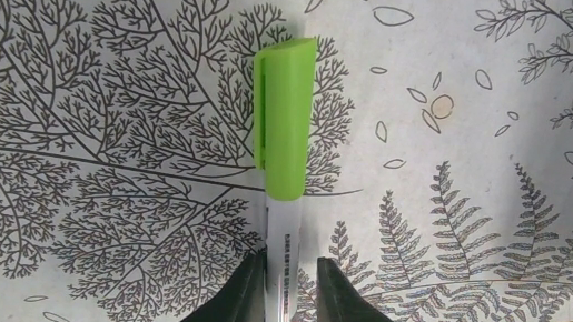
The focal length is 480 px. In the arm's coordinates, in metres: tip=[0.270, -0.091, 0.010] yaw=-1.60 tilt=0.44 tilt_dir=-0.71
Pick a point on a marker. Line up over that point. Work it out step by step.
Marker: pixel (285, 62)
Where the gripper would land: (292, 264)
Error right in the picture ≈ -0.004 m
Error up in the picture ≈ 0.064 m
Picture right, in the arm's axes = (cos(yaw), sin(yaw)) = (cos(-1.60), sin(-1.60)) = (-0.029, -1.000)
Picture up, in the arm's axes = (-sin(yaw), cos(yaw)) = (1.000, -0.029)
Move = error right * picture right + error up * picture up = -0.004 * (-0.029, -1.000) + 0.064 * (1.000, -0.029) = (0.064, 0.002) m
Target = tip + move = (0.270, -0.091) + (0.064, 0.002) = (0.334, -0.089) m
Distance to move = sqrt(0.064^2 + 0.002^2) = 0.064 m
Lined up before the move (within 0.02 m)? 0.064 >= 0.02, so no
